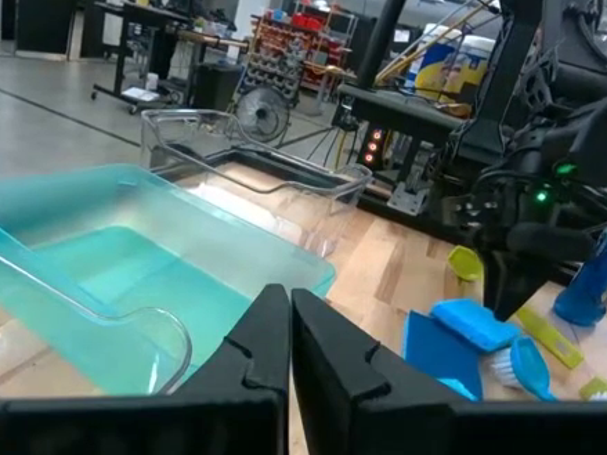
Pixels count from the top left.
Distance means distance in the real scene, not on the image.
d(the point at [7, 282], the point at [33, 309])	1.2 inches
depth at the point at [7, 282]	11.0 inches
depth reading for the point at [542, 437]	1.5 inches
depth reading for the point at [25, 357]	9.4 inches
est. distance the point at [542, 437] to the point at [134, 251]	15.8 inches
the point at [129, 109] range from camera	126.0 inches
